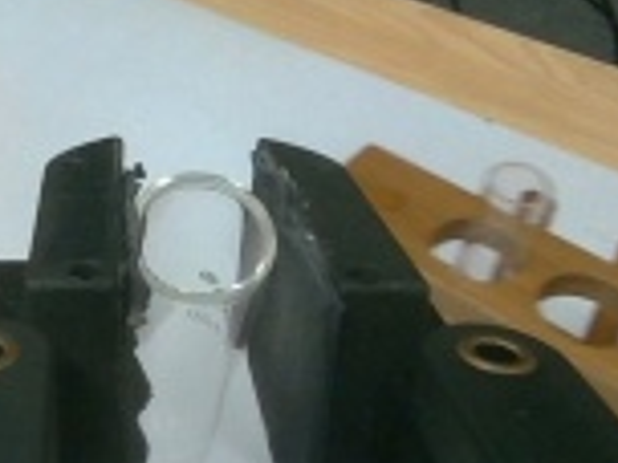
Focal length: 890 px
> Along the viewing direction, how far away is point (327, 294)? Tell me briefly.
Relative to the camera, point (327, 294) sits at a depth of 7.7cm.
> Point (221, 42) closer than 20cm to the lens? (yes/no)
no
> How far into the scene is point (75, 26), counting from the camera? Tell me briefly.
Relative to the camera, point (75, 26) sits at a depth of 46.6cm.
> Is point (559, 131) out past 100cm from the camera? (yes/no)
no
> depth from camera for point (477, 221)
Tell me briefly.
Point (477, 221) appears at a camera distance of 24.0cm.
